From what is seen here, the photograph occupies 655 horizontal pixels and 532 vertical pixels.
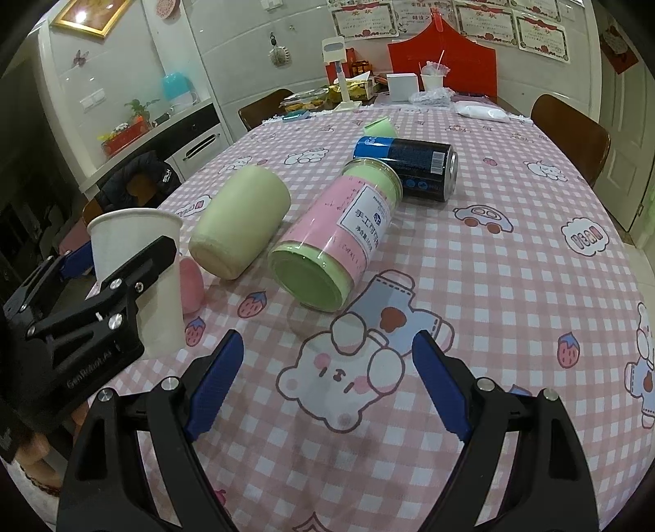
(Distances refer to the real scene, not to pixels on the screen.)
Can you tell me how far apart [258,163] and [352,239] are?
0.38m

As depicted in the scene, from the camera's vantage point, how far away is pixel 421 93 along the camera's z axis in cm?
56.1

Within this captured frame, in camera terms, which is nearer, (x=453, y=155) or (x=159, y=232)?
(x=159, y=232)

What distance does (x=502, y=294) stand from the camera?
0.17m

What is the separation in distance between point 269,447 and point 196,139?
1536 mm

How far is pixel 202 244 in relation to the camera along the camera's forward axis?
0.21m

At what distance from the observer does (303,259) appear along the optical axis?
0.16m

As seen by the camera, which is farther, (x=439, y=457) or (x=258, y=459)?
(x=258, y=459)

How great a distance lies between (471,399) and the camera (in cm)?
6.7

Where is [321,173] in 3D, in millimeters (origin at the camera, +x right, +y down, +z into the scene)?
(-8, -141, 366)

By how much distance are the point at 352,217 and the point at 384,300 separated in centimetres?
7.0

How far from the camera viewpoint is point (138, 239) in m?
0.11

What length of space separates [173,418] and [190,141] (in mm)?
1517

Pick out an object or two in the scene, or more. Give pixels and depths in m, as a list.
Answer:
- small green cup [381,127]: 0.329 m
- pale green cup [242,221]: 0.221 m
- blue-black can [409,168]: 0.236 m
- pink checked tablecloth [512,287]: 0.172 m
- pink-and-green jar [336,237]: 0.165 m

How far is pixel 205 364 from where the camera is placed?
3.35 inches

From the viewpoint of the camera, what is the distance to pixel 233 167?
483 mm

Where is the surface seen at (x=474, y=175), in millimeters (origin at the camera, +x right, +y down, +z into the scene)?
(203, -126, 289)

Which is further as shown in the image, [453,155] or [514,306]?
[453,155]
